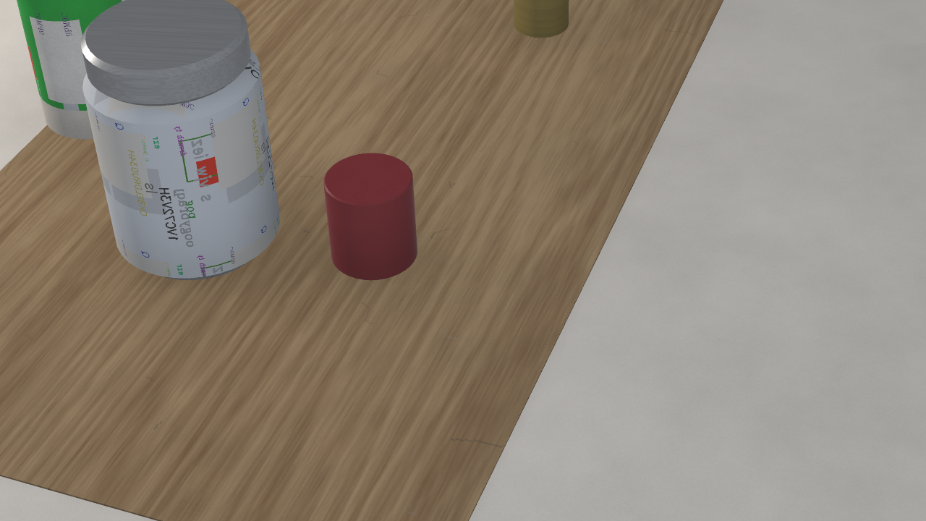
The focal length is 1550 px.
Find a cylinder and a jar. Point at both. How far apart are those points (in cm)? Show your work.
Cylinder: pixel (371, 215), depth ≈ 58.2 cm
Jar: pixel (181, 135), depth ≈ 55.6 cm
Difference in the image plane ≈ 7.2 cm
Depth difference = 58.2 - 55.6 = 2.6 cm
Total distance = √(difference in the image plane² + depth difference²) = √(7.2² + 2.6²) = 7.7 cm
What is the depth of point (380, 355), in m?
0.568
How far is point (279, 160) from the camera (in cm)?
66.7
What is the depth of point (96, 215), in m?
0.640
